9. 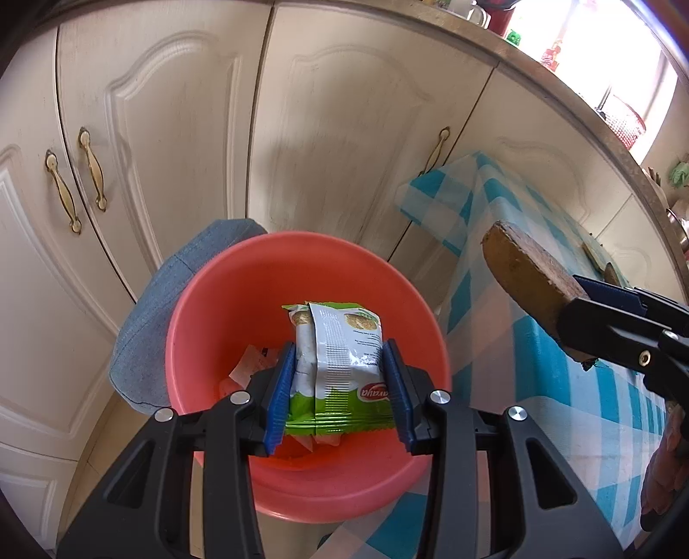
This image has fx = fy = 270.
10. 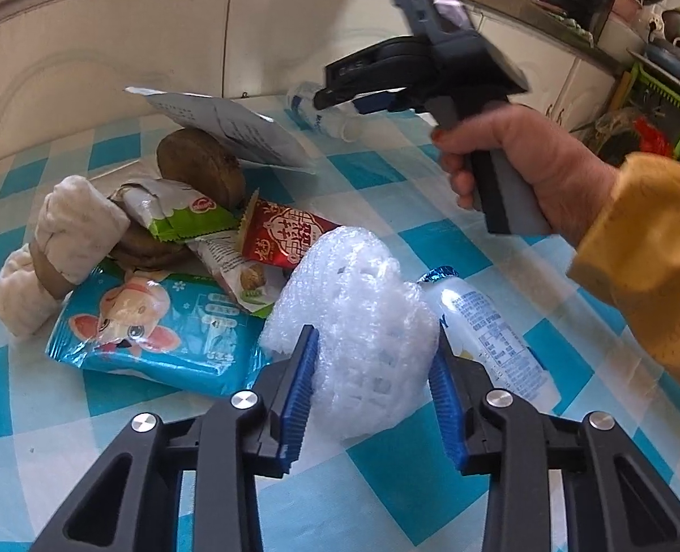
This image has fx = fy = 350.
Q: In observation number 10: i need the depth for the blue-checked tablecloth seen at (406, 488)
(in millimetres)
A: 134 millimetres
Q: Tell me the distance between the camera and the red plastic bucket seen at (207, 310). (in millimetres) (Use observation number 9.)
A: 191 millimetres
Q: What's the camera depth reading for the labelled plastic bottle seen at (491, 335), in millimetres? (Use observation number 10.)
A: 148 millimetres
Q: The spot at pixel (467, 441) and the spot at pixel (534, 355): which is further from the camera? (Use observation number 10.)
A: the spot at pixel (534, 355)
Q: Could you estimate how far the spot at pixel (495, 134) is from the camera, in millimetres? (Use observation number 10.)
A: 181 millimetres
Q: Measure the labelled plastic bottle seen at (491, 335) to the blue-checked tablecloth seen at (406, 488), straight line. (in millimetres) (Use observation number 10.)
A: 81 millimetres
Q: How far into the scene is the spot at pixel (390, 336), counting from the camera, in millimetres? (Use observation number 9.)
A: 254 millimetres
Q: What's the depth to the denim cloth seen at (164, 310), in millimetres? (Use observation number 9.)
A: 191 millimetres
